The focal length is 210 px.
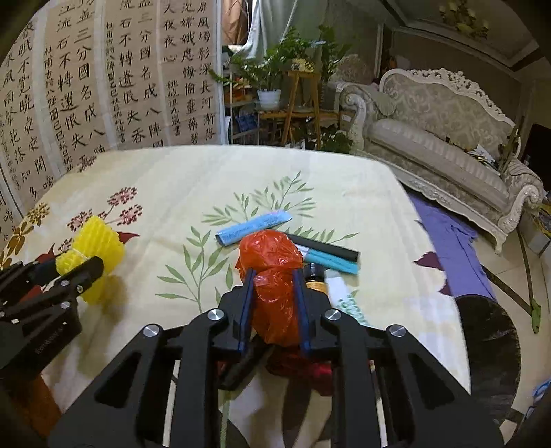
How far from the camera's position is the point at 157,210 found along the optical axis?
251 mm

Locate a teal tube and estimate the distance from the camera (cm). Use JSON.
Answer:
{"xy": [328, 261], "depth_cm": 18.7}

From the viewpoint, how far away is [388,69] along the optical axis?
10.964 ft

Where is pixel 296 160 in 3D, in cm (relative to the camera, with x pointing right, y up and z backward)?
(3.7, 11.0, -36.4)

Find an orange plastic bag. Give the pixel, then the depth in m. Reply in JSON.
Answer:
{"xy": [272, 275], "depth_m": 0.117}

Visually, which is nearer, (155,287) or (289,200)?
(155,287)

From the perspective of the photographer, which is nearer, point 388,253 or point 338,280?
point 338,280

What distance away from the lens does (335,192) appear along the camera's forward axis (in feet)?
0.952

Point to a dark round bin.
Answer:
[489, 352]

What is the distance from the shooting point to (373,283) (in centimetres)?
17.9

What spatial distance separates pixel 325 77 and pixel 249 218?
1.410 meters

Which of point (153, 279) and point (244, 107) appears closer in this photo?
point (153, 279)

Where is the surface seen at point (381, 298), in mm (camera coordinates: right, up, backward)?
(95, -68, -165)

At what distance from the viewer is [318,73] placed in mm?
1115

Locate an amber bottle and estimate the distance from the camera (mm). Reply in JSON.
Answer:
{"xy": [314, 277], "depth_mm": 165}

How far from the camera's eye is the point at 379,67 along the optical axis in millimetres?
3364

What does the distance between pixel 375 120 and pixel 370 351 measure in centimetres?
177.8

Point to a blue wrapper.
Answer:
(253, 227)

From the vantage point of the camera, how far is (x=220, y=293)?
170 millimetres

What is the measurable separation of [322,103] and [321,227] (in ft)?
4.464

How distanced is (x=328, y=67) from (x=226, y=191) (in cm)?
136.8

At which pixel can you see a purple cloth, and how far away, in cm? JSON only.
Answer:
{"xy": [447, 238], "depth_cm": 107.3}

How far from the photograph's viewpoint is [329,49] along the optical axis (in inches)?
39.88
